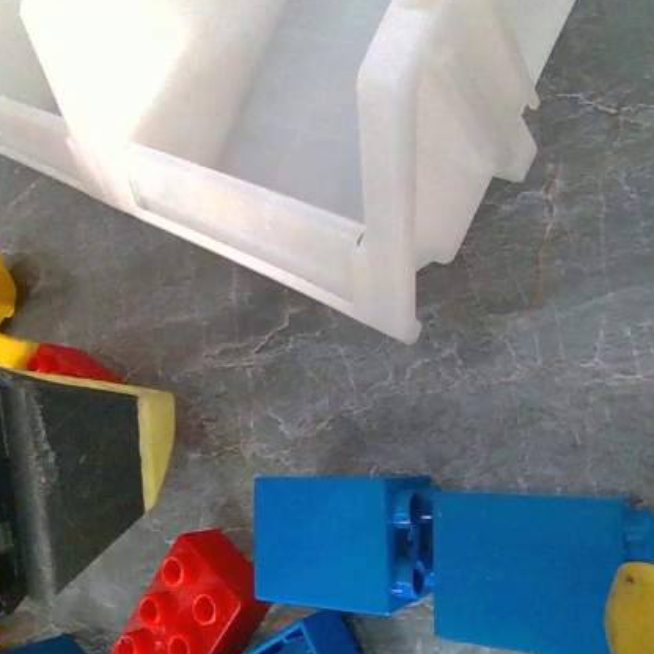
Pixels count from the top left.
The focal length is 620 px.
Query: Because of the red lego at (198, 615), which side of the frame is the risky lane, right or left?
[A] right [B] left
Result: B
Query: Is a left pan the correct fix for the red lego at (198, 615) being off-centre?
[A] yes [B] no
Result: A
